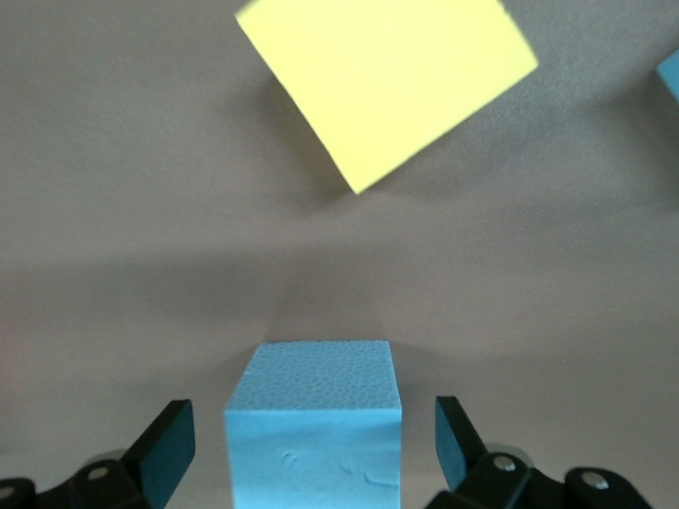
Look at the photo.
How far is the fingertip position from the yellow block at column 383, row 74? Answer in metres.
About 0.123 m.

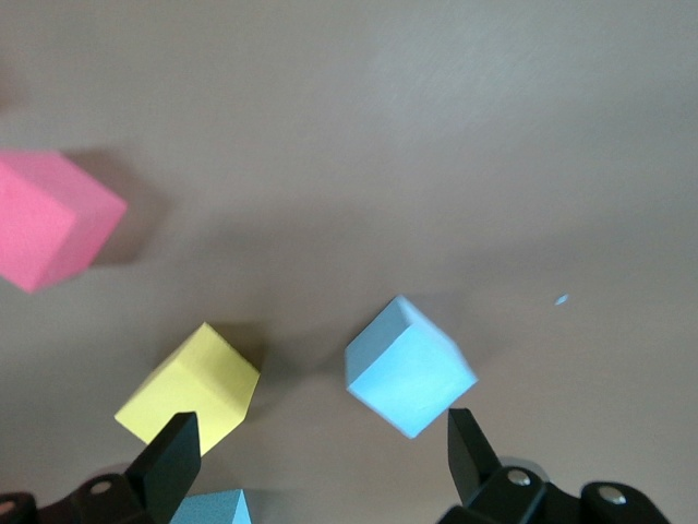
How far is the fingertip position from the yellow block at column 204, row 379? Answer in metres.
About 0.141 m.

